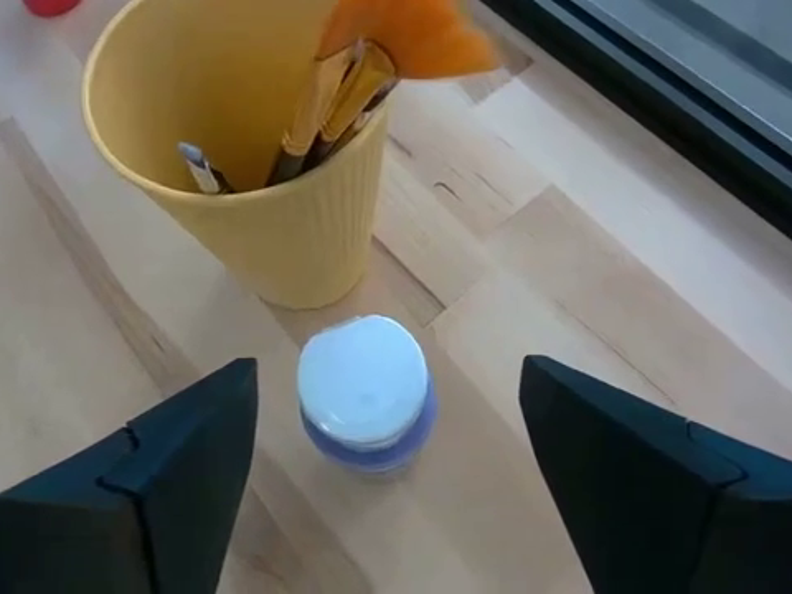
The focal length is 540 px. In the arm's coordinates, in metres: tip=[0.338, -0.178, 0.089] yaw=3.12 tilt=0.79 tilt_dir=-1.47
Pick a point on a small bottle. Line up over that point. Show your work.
Small bottle: pixel (363, 378)
Spot straight below the gripper: (403, 386)
Error right in the image: about -0.008 m
Error up in the image: about 0.002 m
Image right, in the arm's axes = (cos(yaw), sin(yaw)) = (cos(3.12), sin(3.12)) = (-1.000, 0.022)
Image up, in the arm's axes = (-sin(yaw), cos(yaw)) = (-0.022, -1.000)
Move = error right * image right + error up * image up = -0.008 * (-1.000, 0.022) + 0.002 * (-0.022, -1.000) = (0.008, -0.002) m
New position = tip + move = (0.338, -0.178) + (0.008, -0.002) = (0.346, -0.180) m
Distance to move = sqrt(0.008^2 + (-0.002)^2) = 0.008 m
Lined up before moving (within 0.02 m)? 0.008 < 0.02, so yes
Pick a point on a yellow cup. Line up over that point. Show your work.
Yellow cup: pixel (198, 65)
Spot straight below the gripper: (403, 386)
Error right in the image: about -0.060 m
Error up in the image: about 0.107 m
Image right, in the arm's axes = (cos(yaw), sin(yaw)) = (cos(3.12), sin(3.12)) = (-1.000, 0.022)
Image up, in the arm's axes = (-sin(yaw), cos(yaw)) = (-0.022, -1.000)
Move = error right * image right + error up * image up = -0.060 * (-1.000, 0.022) + 0.107 * (-0.022, -1.000) = (0.058, -0.108) m
New position = tip + move = (0.338, -0.178) + (0.058, -0.108) = (0.396, -0.286) m
Distance to move = sqrt(0.058^2 + (-0.108)^2) = 0.123 m
Lined up before moving (within 0.02 m)? 0.123 >= 0.02, so no
